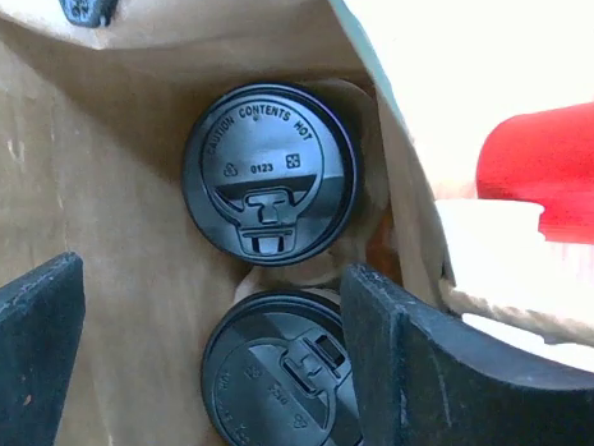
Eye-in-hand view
Comparing how far point (x=445, y=364) and point (x=477, y=5) are from the camera, the nearer is point (x=445, y=364).
The distance from the camera to point (x=76, y=9) exceeds that to point (x=452, y=334) by 36mm.
Measured from the camera, point (x=539, y=132) is 420mm away.
